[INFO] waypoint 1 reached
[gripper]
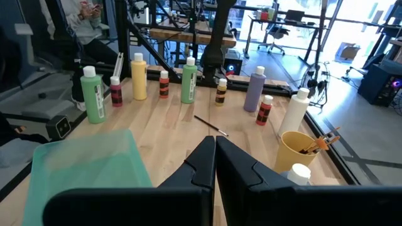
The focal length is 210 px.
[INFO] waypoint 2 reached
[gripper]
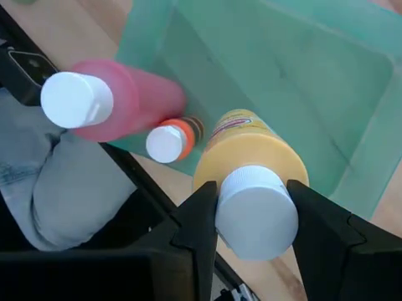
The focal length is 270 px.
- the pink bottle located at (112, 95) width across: 1.9 inches
